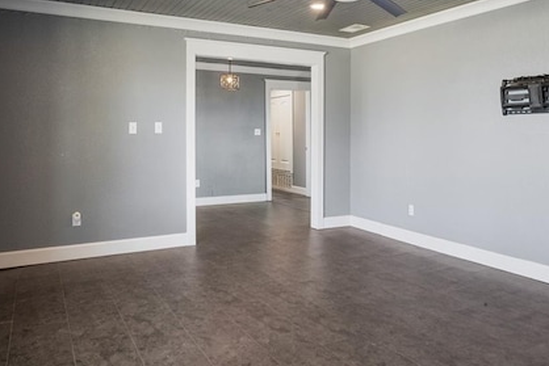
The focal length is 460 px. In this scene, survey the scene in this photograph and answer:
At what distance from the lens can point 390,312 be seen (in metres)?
3.23

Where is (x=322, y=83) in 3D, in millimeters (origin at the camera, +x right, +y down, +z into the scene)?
(628, -1296, 5858)

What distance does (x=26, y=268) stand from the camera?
14.9 ft

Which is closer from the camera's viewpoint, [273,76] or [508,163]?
[508,163]

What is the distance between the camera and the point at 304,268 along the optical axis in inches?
171

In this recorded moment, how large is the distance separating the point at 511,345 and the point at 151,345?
2128 mm

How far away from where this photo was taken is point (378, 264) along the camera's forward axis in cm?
440

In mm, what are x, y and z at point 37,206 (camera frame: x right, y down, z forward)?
(-2229, 211, 4657)

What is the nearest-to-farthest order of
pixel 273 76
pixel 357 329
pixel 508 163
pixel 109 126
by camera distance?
pixel 357 329, pixel 508 163, pixel 109 126, pixel 273 76

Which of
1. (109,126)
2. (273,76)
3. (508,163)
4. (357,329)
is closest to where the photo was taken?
(357,329)

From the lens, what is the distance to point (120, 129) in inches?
193

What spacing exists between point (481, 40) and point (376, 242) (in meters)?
2.47

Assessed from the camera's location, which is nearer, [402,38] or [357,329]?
[357,329]

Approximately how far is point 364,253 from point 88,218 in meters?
2.81

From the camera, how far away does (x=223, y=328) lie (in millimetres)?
3069

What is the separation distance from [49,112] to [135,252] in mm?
1628

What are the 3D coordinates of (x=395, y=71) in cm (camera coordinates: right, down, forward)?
(143, -132, 524)

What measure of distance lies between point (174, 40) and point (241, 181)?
13.2 feet

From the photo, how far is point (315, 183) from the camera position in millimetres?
5969

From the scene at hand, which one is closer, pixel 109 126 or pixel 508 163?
pixel 508 163

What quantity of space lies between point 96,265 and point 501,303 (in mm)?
3570

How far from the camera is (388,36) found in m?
5.29

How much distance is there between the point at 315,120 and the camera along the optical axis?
595 centimetres
